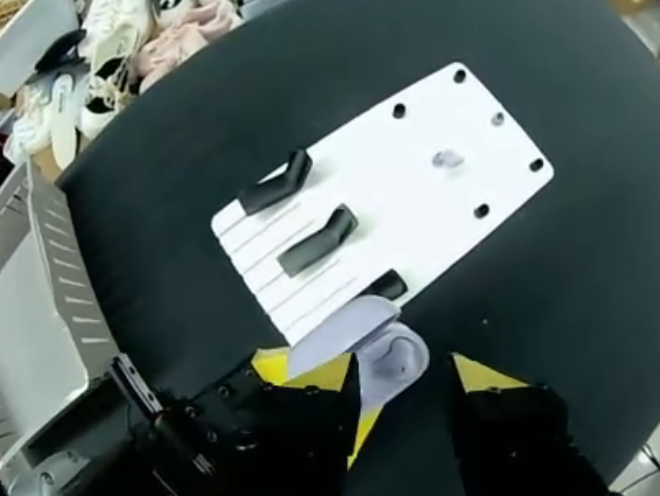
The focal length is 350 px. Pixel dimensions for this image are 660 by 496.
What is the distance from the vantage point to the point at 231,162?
0.319m

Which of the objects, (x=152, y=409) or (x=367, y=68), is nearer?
(x=152, y=409)

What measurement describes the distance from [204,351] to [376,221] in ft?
0.640

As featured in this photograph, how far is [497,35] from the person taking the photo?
1.062 feet

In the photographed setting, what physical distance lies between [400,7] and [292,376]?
0.405 metres

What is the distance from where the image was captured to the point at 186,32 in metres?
0.536

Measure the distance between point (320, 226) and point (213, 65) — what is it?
22.9cm

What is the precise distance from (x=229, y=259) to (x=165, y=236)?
0.244ft

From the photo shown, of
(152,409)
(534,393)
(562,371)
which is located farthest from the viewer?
(562,371)

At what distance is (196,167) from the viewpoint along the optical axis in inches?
12.63

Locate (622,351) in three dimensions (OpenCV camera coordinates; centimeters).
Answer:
(30.6, 12.2, 26.3)

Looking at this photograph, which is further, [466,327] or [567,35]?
[567,35]

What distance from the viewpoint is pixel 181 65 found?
1.128ft

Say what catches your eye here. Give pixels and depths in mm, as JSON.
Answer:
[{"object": "case", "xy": [397, 353], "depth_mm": 128}]

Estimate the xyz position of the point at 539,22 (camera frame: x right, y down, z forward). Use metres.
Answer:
(0.262, -0.302, 0.326)

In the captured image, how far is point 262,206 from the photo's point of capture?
11.04 inches

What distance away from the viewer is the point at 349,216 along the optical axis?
0.257m

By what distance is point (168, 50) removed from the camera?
55.1 cm
